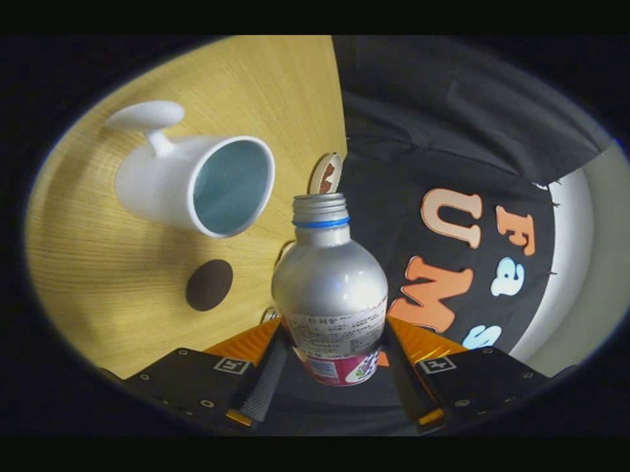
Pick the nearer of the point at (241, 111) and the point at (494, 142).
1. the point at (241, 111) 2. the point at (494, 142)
1.
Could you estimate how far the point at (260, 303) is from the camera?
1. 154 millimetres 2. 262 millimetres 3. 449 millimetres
3.
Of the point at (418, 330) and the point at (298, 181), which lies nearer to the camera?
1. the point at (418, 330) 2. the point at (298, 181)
1.
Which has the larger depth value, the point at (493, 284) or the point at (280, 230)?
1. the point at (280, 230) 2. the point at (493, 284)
2.
